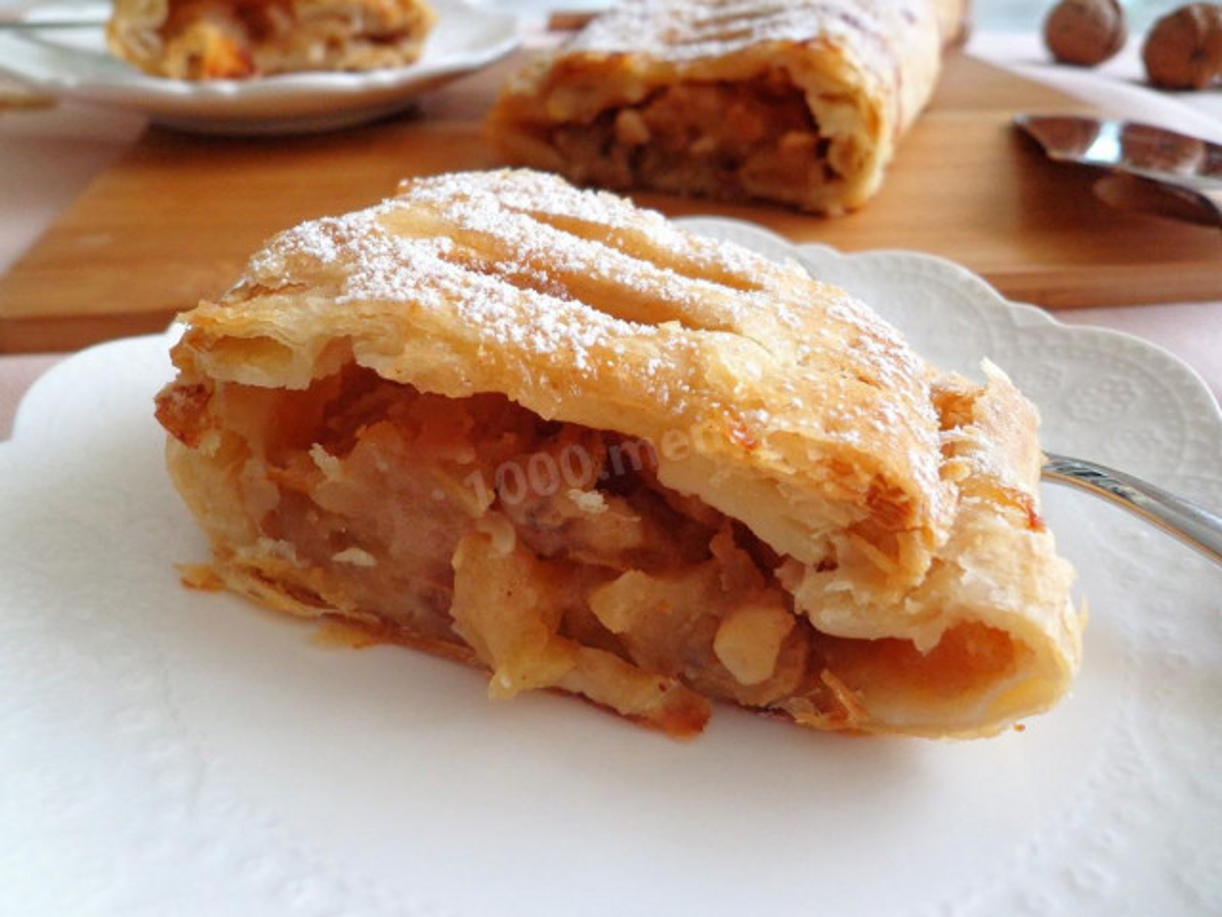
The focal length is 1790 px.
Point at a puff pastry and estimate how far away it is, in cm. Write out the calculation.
Position in the image: (615, 469)
Edges: (180, 346), (1066, 591)
Size in the image = √((1066 - 180)² + (591 - 346)²) = 919 px
Real size ≈ 11.3 cm
Depth = focal length × real size / size in the image = 1790 × 11.3 / 919 = 22.0 cm
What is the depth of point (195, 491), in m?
0.23
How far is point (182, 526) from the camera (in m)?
0.24
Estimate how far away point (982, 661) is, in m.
0.21
